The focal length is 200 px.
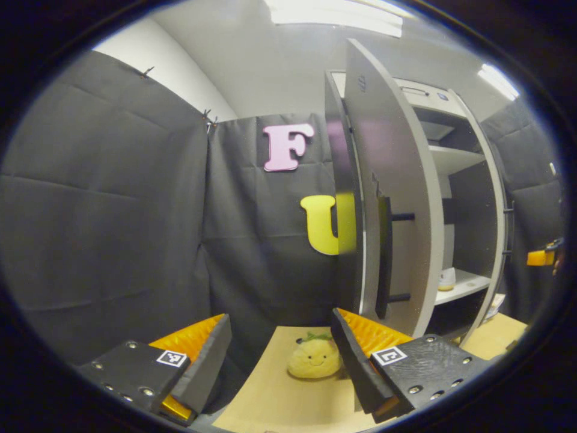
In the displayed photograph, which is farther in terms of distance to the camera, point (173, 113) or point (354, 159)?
point (173, 113)

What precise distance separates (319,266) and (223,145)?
1.01 meters

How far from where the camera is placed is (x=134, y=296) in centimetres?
47.8

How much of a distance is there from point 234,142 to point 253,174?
0.994ft

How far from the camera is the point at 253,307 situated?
0.97 metres

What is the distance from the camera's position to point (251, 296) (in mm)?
977

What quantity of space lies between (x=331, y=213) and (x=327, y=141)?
1.589ft

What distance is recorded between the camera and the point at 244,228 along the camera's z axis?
1020 millimetres

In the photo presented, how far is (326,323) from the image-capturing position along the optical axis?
905 mm

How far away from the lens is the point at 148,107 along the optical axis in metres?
0.58

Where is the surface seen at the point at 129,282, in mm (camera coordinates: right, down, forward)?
(-569, 274, 476)

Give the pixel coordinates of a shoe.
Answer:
(446, 279)

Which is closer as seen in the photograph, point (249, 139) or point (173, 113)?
point (173, 113)

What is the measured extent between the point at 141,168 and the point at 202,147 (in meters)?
0.55

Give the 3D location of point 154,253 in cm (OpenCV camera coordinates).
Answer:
(-55.5, 17.5, 64.7)

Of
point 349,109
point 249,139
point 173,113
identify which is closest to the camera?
point 349,109

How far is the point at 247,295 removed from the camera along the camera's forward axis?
0.98 metres

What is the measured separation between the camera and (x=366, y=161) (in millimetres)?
370
